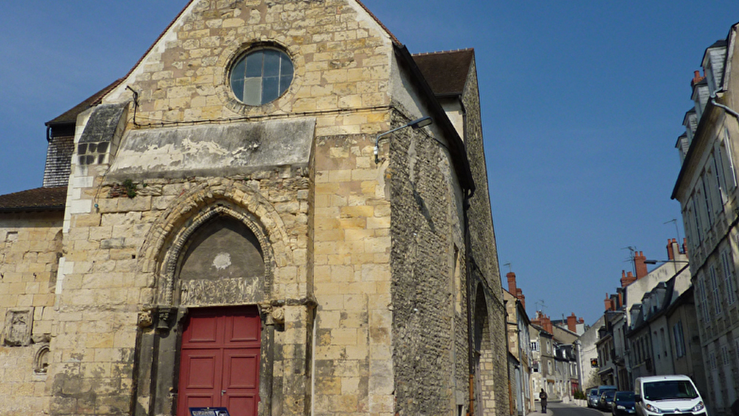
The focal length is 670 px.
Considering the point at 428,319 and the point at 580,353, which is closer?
the point at 428,319

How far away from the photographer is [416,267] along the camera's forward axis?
1135cm

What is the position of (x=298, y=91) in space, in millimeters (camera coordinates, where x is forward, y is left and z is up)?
(11389, 1217, 1986)

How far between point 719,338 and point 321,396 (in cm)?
1383

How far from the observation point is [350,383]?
32.2ft

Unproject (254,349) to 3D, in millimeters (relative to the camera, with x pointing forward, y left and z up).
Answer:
(10448, 1787, -2199)

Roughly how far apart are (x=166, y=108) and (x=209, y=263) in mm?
2993

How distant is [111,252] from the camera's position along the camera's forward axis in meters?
10.8

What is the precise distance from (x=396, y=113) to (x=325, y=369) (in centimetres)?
427

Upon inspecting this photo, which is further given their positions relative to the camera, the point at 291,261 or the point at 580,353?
the point at 580,353

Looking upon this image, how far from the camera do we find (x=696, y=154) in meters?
19.5

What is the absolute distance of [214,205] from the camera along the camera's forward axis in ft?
35.3

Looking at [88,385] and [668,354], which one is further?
[668,354]

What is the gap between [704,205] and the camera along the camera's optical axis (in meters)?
19.7

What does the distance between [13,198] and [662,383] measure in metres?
15.2

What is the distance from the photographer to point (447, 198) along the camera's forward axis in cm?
1372

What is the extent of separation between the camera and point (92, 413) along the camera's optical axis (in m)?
10.1

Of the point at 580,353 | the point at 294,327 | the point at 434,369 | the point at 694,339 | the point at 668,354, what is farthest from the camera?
the point at 580,353

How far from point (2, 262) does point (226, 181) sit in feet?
21.8

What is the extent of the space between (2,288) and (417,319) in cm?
888

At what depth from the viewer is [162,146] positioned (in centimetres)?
1133

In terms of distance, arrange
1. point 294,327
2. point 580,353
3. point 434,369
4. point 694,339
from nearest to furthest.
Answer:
point 294,327 → point 434,369 → point 694,339 → point 580,353

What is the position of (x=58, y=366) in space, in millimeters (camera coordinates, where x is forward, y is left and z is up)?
(10446, 4887, -2484)
